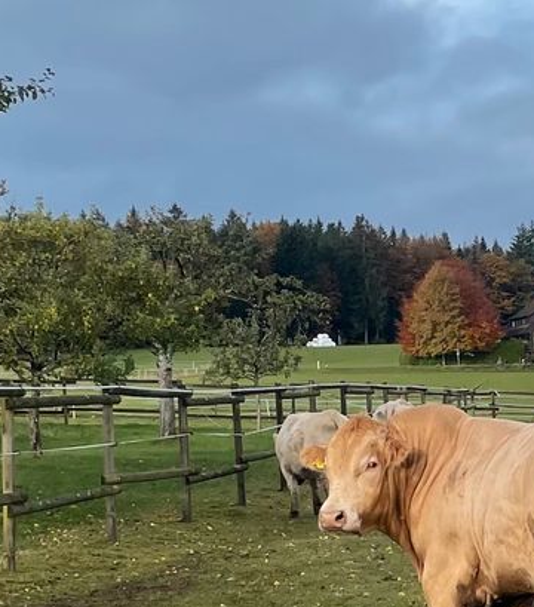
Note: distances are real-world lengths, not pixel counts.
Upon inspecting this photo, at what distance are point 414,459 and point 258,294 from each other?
1406 inches

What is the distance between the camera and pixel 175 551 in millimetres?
13362

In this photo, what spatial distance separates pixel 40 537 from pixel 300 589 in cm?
448

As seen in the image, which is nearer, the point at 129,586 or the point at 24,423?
the point at 129,586

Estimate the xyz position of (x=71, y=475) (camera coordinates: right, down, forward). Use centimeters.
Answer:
(-371, 329, 2198)

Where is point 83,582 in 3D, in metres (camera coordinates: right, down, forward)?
(-1.77, 2.71, 11.19)

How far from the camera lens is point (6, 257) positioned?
68.2 ft

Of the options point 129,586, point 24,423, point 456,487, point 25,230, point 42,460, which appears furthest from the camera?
point 24,423

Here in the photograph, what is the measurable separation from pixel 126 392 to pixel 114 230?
31.5 meters

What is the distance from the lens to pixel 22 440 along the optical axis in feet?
108

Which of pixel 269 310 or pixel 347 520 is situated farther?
pixel 269 310

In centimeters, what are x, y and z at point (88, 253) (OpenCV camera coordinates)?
(-482, -137, 3102)

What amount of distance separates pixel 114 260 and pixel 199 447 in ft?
19.1

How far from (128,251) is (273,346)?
710 centimetres

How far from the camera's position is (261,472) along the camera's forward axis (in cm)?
2420

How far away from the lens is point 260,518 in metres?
16.9

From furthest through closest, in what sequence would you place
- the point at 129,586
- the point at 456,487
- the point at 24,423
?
the point at 24,423 > the point at 129,586 > the point at 456,487

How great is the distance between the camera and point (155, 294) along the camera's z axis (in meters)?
30.9

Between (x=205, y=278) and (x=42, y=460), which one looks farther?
(x=205, y=278)

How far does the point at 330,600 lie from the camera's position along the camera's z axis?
1057cm

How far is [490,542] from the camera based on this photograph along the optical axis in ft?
21.5

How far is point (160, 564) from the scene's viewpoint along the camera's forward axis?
12419 millimetres

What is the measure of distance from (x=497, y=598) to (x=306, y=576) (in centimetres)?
532
